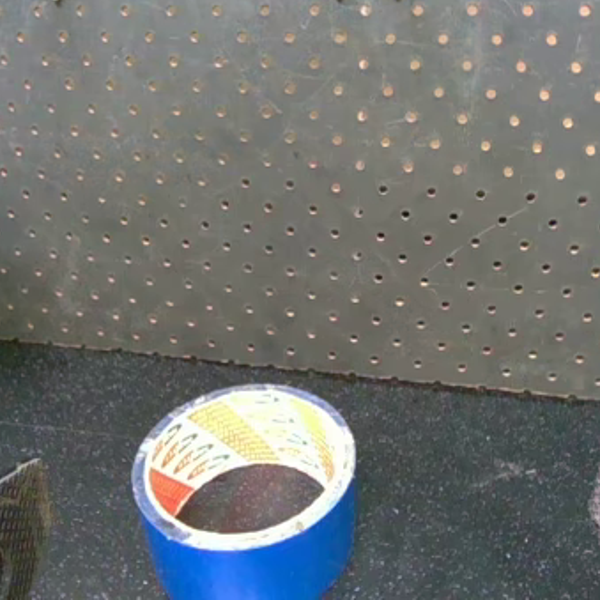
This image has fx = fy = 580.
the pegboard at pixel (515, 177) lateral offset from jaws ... 4 in right
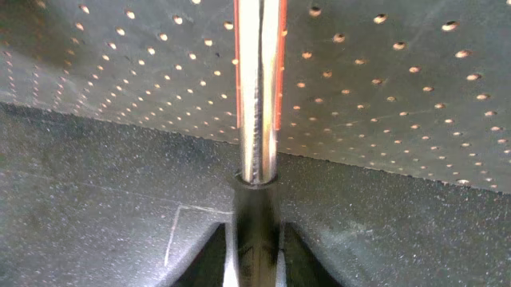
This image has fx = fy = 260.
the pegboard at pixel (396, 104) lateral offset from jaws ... 3 in right
